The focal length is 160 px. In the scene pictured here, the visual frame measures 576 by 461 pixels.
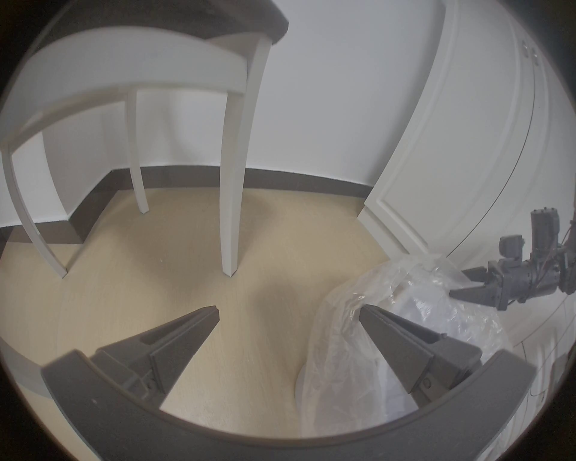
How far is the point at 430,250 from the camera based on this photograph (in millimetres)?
403

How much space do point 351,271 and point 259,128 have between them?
0.59 meters

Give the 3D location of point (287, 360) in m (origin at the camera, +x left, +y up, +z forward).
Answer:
(0.000, -0.250, 0.243)

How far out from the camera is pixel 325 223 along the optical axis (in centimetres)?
61.5

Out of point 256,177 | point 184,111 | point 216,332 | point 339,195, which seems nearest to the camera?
point 216,332

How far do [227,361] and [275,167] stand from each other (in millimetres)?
659

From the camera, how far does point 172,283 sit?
28.5 cm

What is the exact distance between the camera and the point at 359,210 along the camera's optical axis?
803 millimetres

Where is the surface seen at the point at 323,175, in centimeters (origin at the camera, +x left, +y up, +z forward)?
(-17.9, 28.0, 74.0)

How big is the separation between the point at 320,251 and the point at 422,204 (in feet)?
1.30

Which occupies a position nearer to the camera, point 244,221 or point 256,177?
point 244,221

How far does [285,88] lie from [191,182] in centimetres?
49.2

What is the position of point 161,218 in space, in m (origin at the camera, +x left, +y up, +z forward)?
(0.395, 0.039, 0.399)

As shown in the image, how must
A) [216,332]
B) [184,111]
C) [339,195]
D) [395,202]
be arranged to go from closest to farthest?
[216,332]
[184,111]
[395,202]
[339,195]

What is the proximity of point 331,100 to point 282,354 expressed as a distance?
80.7 centimetres

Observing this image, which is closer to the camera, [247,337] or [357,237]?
[247,337]

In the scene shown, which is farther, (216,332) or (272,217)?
(272,217)

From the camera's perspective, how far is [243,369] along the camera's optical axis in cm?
21.2

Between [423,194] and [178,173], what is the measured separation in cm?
88.7

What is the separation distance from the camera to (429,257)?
0.39m

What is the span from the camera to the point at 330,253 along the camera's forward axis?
0.49 m

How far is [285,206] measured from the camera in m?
0.63

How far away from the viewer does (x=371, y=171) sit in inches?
32.06
